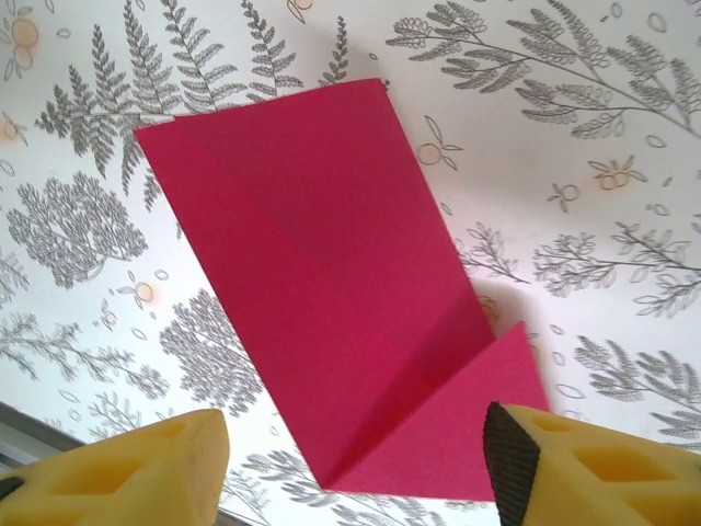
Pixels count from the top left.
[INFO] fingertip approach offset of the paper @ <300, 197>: 51 mm
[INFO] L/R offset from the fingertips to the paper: left: 16 mm
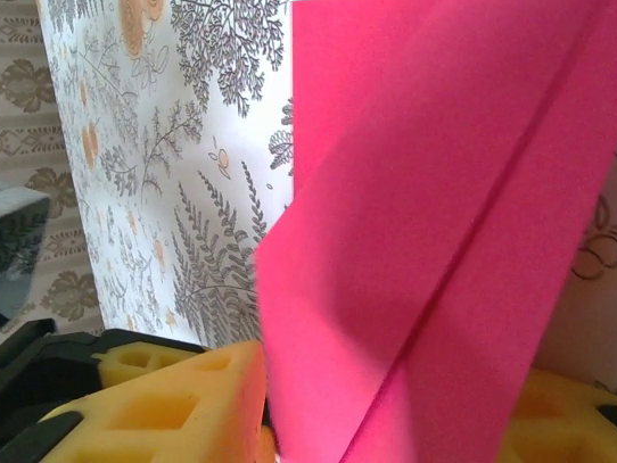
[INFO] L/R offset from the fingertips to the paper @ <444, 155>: right: 18 mm
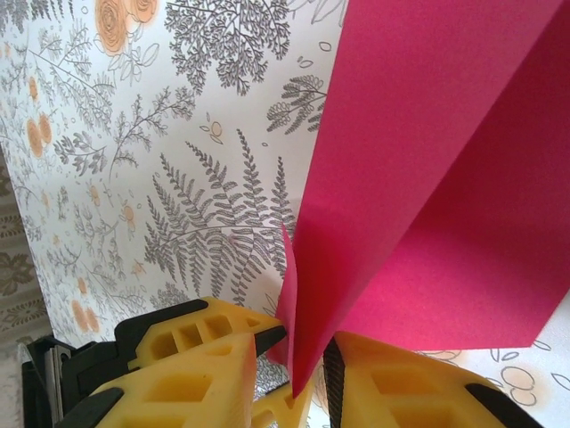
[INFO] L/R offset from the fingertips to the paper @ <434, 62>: right: 43 mm
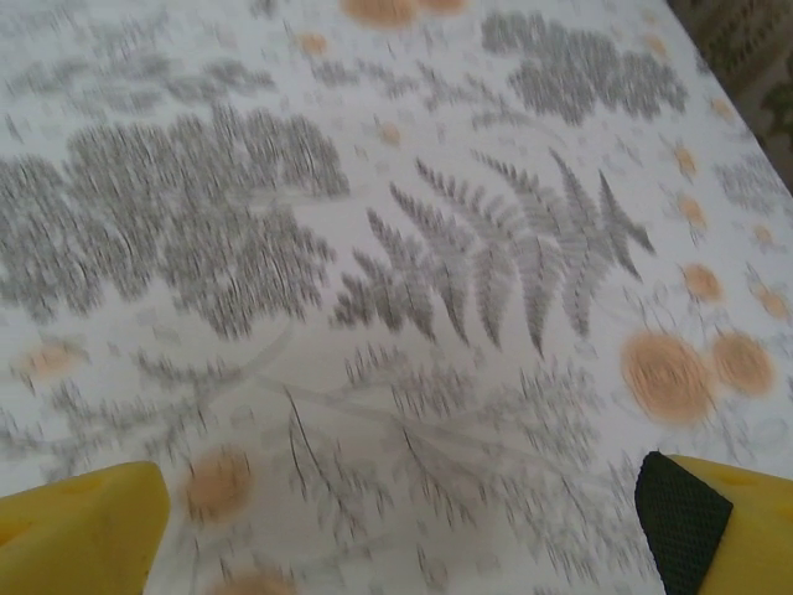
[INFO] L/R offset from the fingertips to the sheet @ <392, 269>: left: 4 mm
